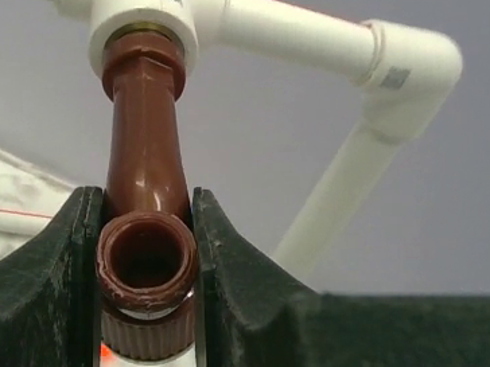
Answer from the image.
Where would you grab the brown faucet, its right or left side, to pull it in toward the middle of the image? right
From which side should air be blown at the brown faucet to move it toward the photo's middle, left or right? left
